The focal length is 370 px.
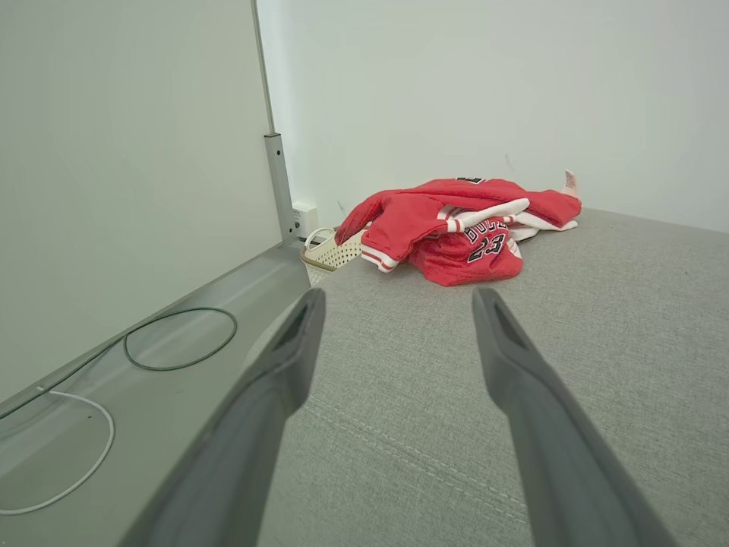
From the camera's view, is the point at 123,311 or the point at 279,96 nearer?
the point at 123,311

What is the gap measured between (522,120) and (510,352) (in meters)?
0.70

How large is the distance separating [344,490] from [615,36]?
28.07 inches

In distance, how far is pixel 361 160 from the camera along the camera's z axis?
0.90m

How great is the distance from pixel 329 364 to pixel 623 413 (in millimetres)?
206

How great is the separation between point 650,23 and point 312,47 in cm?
67.7

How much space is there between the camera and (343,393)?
27.7 centimetres

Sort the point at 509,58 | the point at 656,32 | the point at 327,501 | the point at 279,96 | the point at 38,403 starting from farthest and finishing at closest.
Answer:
the point at 279,96, the point at 38,403, the point at 509,58, the point at 656,32, the point at 327,501

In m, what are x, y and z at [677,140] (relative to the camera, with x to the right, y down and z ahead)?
(0.493, -0.210, 0.532)

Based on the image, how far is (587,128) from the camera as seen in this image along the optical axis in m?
0.60

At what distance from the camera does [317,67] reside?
87.2cm

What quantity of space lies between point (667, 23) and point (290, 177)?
87.9 cm

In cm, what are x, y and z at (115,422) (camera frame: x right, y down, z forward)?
(-43.4, 25.8, 66.7)

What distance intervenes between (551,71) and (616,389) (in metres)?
0.58

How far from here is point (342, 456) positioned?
9.39 inches

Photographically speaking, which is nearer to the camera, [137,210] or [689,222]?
[689,222]

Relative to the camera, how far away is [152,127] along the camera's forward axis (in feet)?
2.31

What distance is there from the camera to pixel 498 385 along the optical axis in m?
0.08

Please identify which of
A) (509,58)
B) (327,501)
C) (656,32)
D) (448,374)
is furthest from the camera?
(509,58)

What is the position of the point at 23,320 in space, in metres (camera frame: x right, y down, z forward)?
(-0.553, 0.076, 0.618)

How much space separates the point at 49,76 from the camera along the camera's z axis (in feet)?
1.84

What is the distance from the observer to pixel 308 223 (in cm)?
105.1

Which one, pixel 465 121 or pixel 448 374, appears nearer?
pixel 448 374
